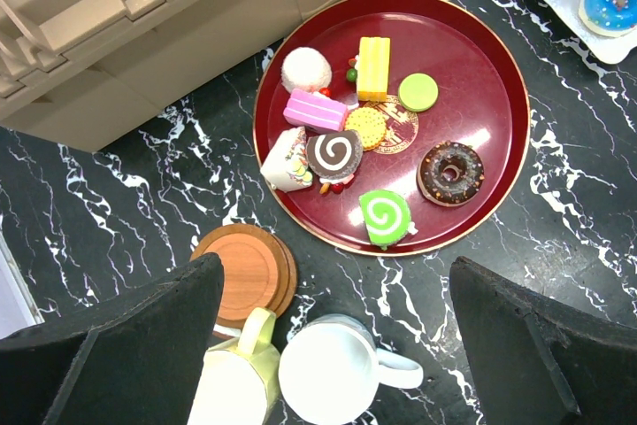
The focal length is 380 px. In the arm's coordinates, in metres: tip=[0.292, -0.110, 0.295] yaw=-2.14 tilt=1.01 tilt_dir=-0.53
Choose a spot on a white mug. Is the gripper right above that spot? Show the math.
White mug: at (335, 367)
Where the gripper would land: (354, 266)
Error right in the image ≈ -0.015 m
Error up in the image ≈ -0.092 m
Image right, in the arm's axes = (cos(yaw), sin(yaw)) = (cos(-2.14), sin(-2.14)) = (-0.539, -0.842)
Image up, in the arm's axes = (-sin(yaw), cos(yaw)) = (0.842, -0.539)
Move = error right × image right + error up × image up = -0.015 × (-0.539, -0.842) + (-0.092) × (0.842, -0.539) = (-0.069, 0.062) m
Goal = tip + move = (0.292, -0.110) + (-0.069, 0.062) = (0.223, -0.048) m
Length of the move = √((-0.069)² + 0.062²) = 0.093 m
Lined up (within 0.02 m)? 0.093 ≥ 0.02, so no
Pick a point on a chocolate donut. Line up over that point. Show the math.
Chocolate donut: at (453, 158)
Where the gripper would land: (354, 266)
Error right in the image ≈ 0.105 m
Error up in the image ≈ 0.110 m
Image right, in the arm's axes = (cos(yaw), sin(yaw)) = (cos(-2.14), sin(-2.14)) = (-0.539, -0.842)
Image up, in the arm's axes = (-sin(yaw), cos(yaw)) = (0.842, -0.539)
Move = error right × image right + error up × image up = 0.105 × (-0.539, -0.842) + 0.110 × (0.842, -0.539) = (0.036, -0.148) m
Goal = tip + move = (0.292, -0.110) + (0.036, -0.148) = (0.328, -0.258) m
Length of the move = √(0.036² + (-0.148)²) = 0.152 m
Lined up already (within 0.02 m)? 0.152 ≥ 0.02, so no
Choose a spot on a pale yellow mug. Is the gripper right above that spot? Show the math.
Pale yellow mug: at (236, 396)
Where the gripper would land: (354, 266)
Error right in the image ≈ -0.094 m
Error up in the image ≈ -0.106 m
Image right, in the arm's axes = (cos(yaw), sin(yaw)) = (cos(-2.14), sin(-2.14)) = (-0.539, -0.842)
Image up, in the arm's axes = (-sin(yaw), cos(yaw)) = (0.842, -0.539)
Move = error right × image right + error up × image up = -0.094 × (-0.539, -0.842) + (-0.106) × (0.842, -0.539) = (-0.039, 0.136) m
Goal = tip + move = (0.292, -0.110) + (-0.039, 0.136) = (0.253, 0.026) m
Length of the move = √((-0.039)² + 0.136²) = 0.141 m
Lined up (within 0.02 m)? 0.141 ≥ 0.02, so no
